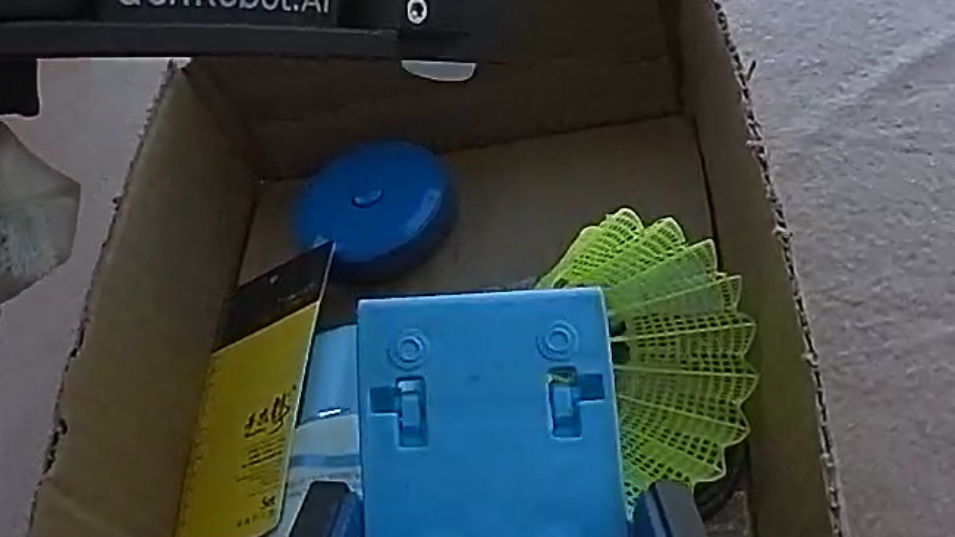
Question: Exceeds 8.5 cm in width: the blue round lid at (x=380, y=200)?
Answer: Nope

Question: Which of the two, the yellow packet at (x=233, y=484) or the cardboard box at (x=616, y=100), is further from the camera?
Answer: That would be the cardboard box.

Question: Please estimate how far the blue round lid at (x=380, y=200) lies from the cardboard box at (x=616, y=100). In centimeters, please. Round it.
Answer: Best guess: 8 cm.

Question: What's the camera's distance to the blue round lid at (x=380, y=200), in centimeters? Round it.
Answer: It's 27 cm away.

